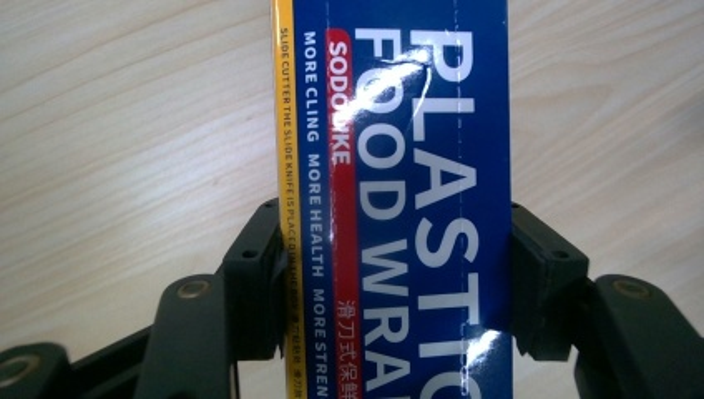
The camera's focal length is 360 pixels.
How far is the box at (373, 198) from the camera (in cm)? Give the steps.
True size ≈ 5.3 cm
Edge pixels: (281, 200), (509, 196)
Apparent size = sqrt((509 - 281)^2 + (200 - 196)^2) = 228 px
Depth = focal length * true size / apparent size = 360 * 5.3 / 228 = 8.4 cm
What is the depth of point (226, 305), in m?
0.066
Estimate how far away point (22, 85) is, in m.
0.168
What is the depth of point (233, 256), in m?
0.072
